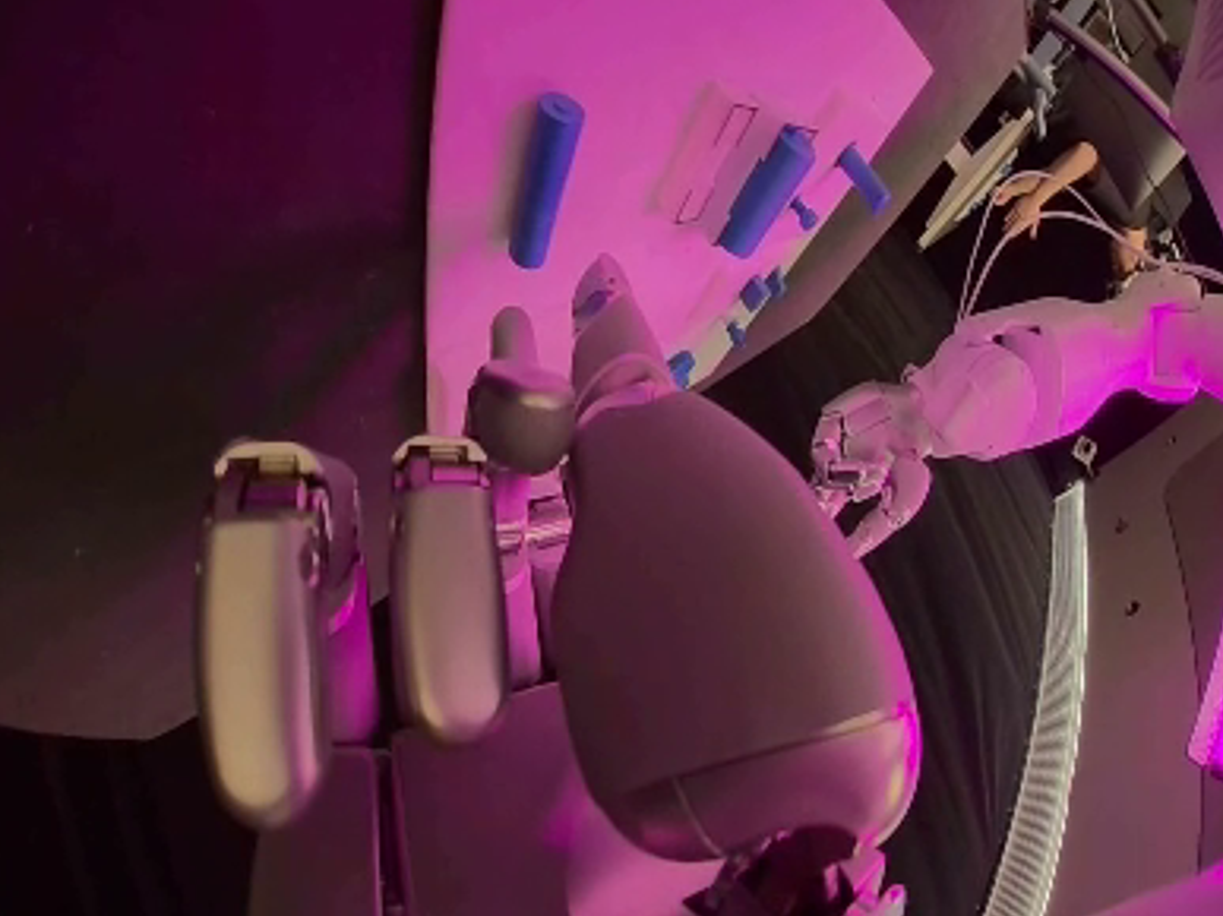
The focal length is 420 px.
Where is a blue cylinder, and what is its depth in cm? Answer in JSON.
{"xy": [557, 121], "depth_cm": 10.7}
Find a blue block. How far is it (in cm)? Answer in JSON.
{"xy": [854, 162], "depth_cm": 24.4}
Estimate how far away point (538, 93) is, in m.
0.111
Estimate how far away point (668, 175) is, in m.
0.179
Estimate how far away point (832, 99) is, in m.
0.201
